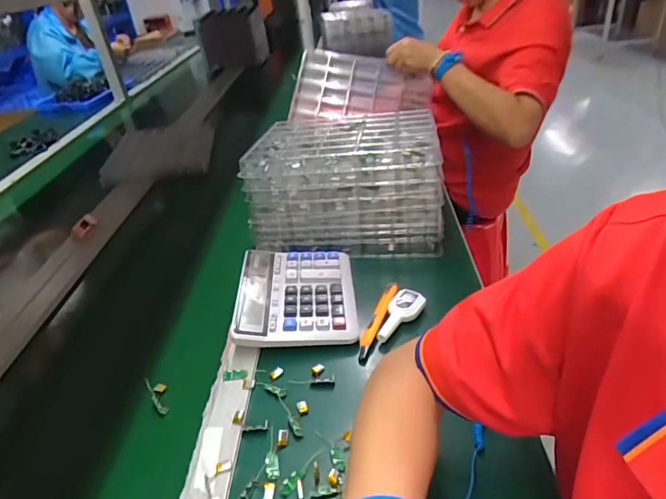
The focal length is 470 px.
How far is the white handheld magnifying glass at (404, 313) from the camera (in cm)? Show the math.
Edges: (417, 291), (378, 342)
Physical span ≈ 8.1 cm
Span in the image = √((417 - 378)² + (342 - 291)²) = 64 px
Distance = focal length · physical span / span in the image = 470 · 8.1 / 64 = 59.5 cm
